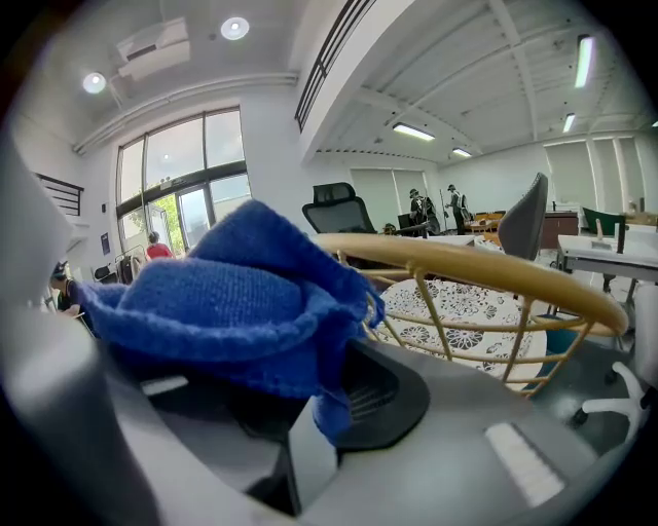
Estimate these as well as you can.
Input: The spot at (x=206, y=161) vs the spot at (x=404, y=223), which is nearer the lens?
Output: The spot at (x=206, y=161)
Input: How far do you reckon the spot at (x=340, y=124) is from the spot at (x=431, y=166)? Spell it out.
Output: Four hundred twenty-eight centimetres
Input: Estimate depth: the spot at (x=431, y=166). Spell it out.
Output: Four hundred fifty-eight centimetres
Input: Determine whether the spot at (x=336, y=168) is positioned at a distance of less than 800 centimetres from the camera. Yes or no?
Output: Yes
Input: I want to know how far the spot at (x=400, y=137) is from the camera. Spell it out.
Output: Two hundred eighty-seven centimetres
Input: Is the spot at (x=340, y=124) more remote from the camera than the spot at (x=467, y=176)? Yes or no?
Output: No
